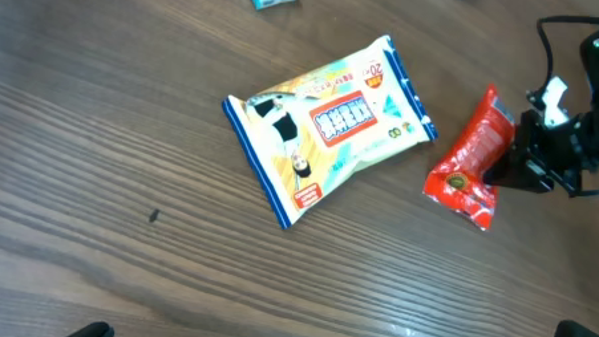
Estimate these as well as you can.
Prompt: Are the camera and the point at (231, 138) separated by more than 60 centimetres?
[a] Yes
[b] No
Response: b

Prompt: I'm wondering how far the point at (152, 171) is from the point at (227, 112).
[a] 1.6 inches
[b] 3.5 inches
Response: b

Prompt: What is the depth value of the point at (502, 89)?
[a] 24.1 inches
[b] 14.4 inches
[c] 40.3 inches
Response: a

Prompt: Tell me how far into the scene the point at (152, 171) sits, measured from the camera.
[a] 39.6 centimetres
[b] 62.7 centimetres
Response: a

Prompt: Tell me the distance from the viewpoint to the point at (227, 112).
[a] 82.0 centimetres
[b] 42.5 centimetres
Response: b

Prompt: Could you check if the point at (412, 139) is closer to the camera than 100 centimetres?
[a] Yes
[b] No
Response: a

